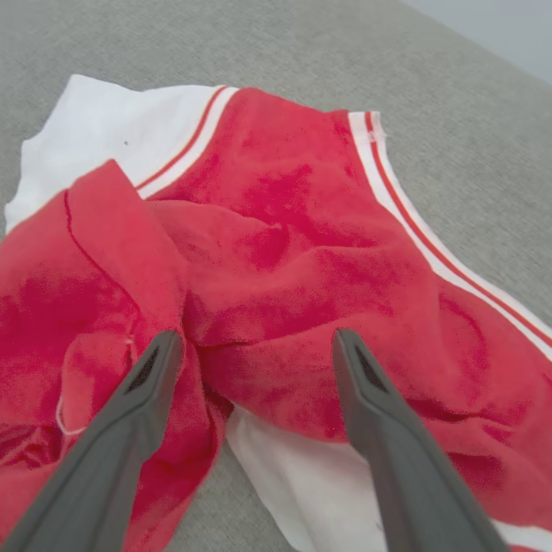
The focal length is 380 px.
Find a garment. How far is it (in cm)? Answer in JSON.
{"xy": [215, 221], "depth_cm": 18.2}
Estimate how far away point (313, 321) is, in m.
0.159
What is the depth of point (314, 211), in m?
0.190
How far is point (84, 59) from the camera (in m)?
0.282
